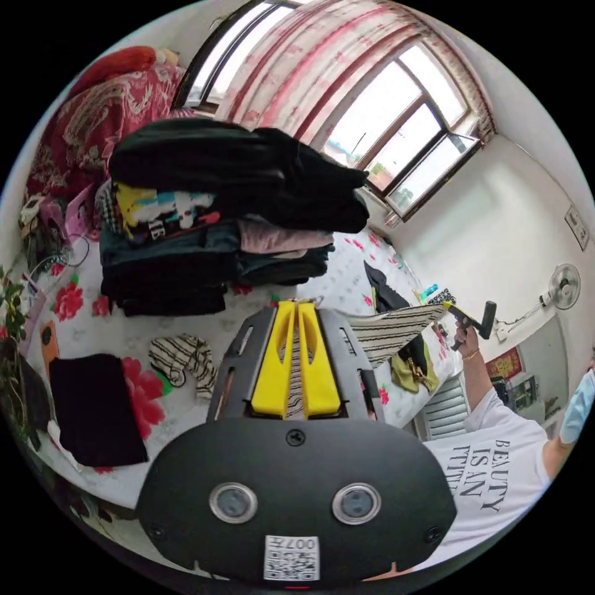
How far is the spot at x=341, y=168 from where the picture was taken in cm? Number only.
32.8
The spot at x=409, y=350 or the spot at x=157, y=212: which one is farther away from the camera?
spot at x=409, y=350
closer to camera: the spot at x=323, y=206 or the spot at x=345, y=262?
spot at x=323, y=206
How far into the scene is the spot at x=178, y=324, counting from the camera in cm? Number only.
39.7
How far away from the viewer does the spot at x=210, y=245 sit in cm? Number only.
32.7
how far between the spot at x=210, y=245 and the spot at x=323, y=206
(Unit: cm) Number only.
25.5
